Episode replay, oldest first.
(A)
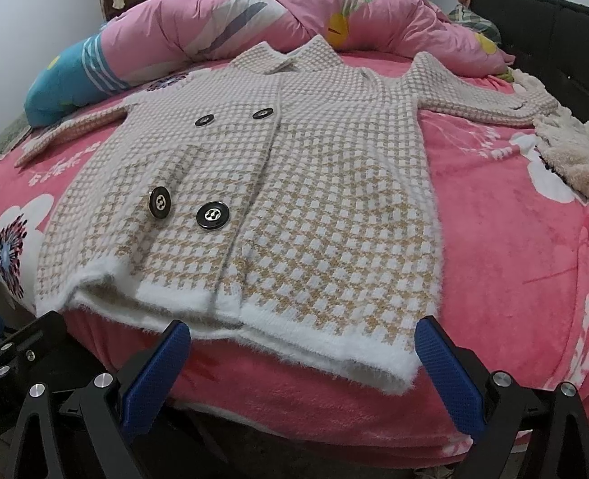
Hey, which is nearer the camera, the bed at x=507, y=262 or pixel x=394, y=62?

bed at x=507, y=262

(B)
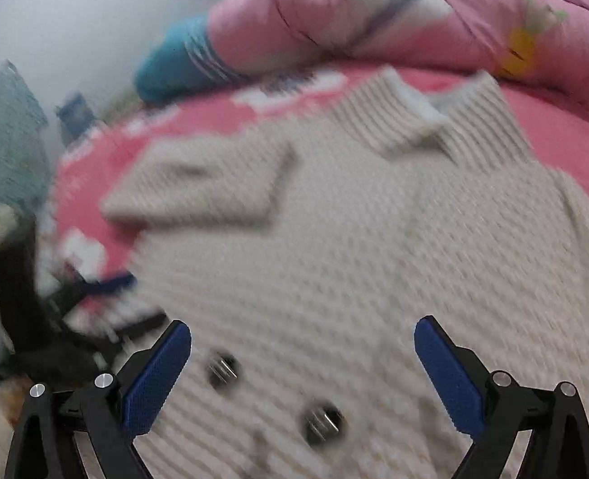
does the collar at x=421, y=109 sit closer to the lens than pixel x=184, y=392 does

No

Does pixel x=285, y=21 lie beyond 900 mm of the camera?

No

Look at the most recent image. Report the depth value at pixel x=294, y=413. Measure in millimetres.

141

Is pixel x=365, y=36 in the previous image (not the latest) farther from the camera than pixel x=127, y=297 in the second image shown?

Yes

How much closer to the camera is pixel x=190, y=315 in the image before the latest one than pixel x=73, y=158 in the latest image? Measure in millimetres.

584

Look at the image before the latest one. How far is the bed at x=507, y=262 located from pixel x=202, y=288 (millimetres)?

237

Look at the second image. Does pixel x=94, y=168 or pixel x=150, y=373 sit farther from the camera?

pixel x=94, y=168

